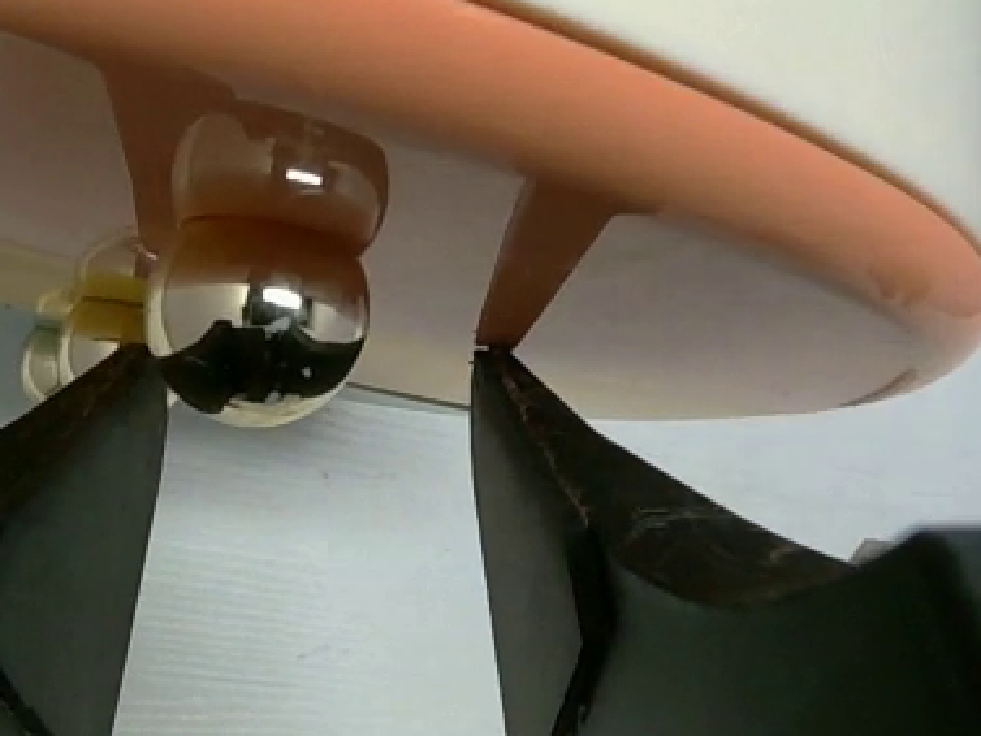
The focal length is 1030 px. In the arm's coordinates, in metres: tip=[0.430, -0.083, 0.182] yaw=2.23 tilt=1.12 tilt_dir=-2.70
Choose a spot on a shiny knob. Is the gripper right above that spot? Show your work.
Shiny knob: pixel (261, 313)
Spot straight below the gripper: (110, 410)
Error right in the image ≈ -0.021 m (as if seen from straight overhead; perspective puts the point's pixel right of the landing spot)
Error up in the image ≈ 0.002 m
Image right, in the arm's axes = (cos(yaw), sin(yaw)) = (cos(2.23), sin(2.23)) = (-0.612, 0.790)
Image up, in the arm's axes = (-sin(yaw), cos(yaw)) = (-0.790, -0.612)
Move = error right · image right + error up · image up = -0.021 · (-0.612, 0.790) + 0.002 · (-0.790, -0.612) = (0.011, -0.018) m
Goal = tip + move = (0.430, -0.083) + (0.011, -0.018) = (0.441, -0.101) m
Length of the move = √(0.011² + (-0.018)²) = 0.021 m
Lined up (within 0.02 m)? 0.021 ≥ 0.02, so no
